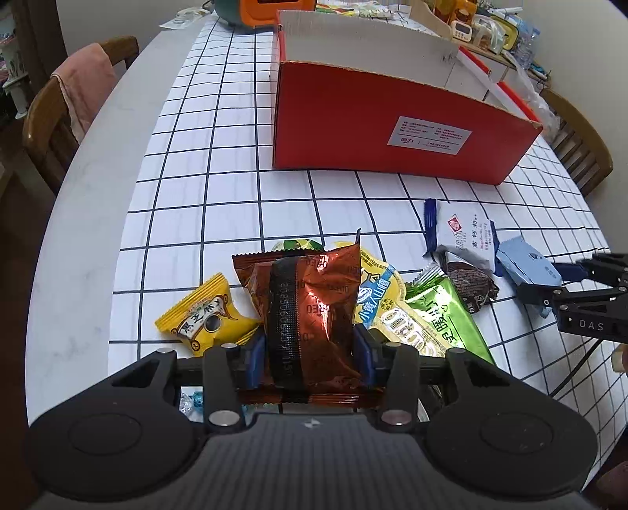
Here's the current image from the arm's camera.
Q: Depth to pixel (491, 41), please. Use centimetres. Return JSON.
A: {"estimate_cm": 64.4}
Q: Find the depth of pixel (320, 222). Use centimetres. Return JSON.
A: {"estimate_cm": 24.4}
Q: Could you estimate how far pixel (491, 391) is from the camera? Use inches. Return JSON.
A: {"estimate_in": 2.4}
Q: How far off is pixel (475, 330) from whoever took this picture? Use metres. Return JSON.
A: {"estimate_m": 0.177}
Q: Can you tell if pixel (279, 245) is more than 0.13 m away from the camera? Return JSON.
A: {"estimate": true}
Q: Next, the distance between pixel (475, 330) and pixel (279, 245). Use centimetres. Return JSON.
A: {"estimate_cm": 15.8}
